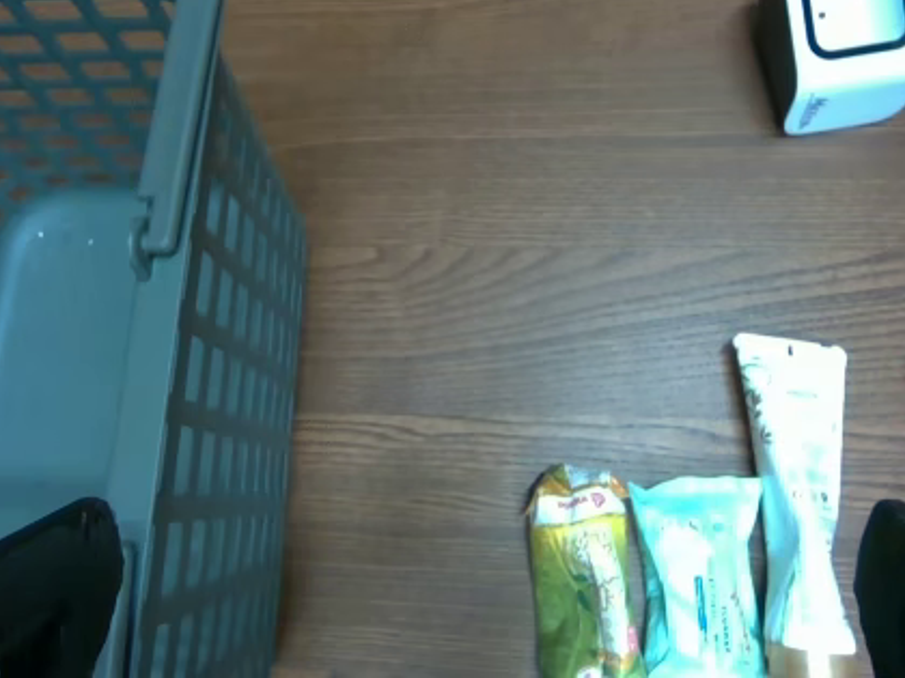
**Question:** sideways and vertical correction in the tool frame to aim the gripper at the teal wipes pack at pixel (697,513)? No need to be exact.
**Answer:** Right by 13 centimeters, down by 24 centimeters

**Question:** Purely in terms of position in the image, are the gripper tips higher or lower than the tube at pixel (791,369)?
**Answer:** Lower

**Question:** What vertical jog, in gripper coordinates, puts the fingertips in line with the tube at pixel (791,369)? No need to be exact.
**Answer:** Down by 17 centimeters

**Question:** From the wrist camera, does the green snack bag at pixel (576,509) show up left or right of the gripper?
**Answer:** Right

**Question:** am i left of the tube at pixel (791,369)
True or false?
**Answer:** True

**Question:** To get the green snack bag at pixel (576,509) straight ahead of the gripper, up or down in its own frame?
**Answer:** Down

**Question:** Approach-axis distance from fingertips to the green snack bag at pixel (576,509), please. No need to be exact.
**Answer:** 25 centimeters

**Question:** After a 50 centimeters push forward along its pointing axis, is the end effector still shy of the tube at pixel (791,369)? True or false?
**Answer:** False

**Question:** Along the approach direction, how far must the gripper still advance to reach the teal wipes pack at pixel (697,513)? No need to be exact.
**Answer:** 25 centimeters

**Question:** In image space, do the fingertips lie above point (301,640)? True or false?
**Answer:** True

